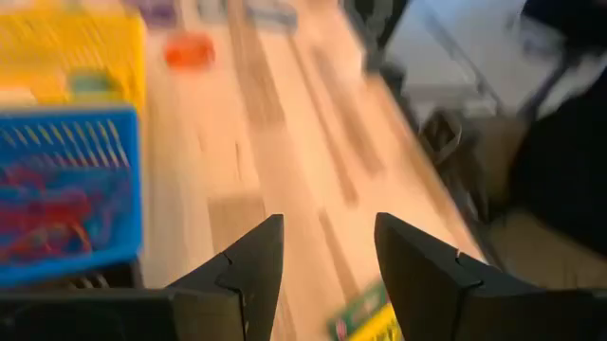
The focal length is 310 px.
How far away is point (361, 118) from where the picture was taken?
35.0cm

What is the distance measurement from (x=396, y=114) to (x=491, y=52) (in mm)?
2457

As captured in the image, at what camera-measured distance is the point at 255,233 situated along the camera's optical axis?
0.087 metres

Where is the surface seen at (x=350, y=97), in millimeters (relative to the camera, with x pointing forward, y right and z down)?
(367, 54, -91)

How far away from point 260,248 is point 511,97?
7.985 ft

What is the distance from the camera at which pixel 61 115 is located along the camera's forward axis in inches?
8.25

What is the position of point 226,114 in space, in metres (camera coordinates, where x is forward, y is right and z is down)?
(0.313, -0.081, -0.060)

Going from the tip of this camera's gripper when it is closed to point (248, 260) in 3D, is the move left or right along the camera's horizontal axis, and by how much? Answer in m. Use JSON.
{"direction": "left", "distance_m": 0.023}

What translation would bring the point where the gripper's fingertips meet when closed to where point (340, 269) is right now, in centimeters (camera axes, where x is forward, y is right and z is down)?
(13.8, 1.8, 5.8)

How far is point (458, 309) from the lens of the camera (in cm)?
6.0

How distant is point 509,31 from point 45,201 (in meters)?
3.233

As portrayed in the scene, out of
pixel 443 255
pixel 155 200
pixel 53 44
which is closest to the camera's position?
pixel 443 255

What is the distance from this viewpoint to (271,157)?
0.295m

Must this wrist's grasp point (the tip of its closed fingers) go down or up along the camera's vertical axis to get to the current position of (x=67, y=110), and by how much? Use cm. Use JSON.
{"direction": "up", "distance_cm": 6.3}

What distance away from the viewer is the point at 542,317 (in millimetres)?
42

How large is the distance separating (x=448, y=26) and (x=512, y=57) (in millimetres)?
539

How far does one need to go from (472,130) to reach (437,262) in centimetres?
26.7

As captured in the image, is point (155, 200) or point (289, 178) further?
point (289, 178)

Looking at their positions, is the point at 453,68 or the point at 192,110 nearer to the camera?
the point at 192,110

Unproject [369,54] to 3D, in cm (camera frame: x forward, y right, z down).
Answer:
(42.5, 8.9, -16.5)

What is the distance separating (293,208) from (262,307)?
0.645 feet

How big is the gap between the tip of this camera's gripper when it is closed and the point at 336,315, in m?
0.147

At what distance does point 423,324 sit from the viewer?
7.4cm

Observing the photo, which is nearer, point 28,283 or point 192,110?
point 28,283

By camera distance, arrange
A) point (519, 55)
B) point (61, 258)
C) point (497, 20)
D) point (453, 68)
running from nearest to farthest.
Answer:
1. point (61, 258)
2. point (453, 68)
3. point (519, 55)
4. point (497, 20)

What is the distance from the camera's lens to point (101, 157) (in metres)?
0.241

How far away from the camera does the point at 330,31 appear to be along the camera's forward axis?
437 mm
